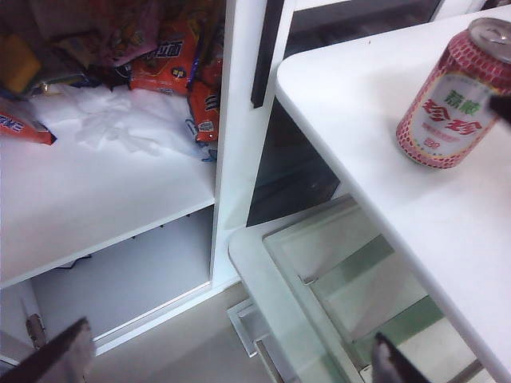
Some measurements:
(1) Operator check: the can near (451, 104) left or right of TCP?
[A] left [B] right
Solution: B
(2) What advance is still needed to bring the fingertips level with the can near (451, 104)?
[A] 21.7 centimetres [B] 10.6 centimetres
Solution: A
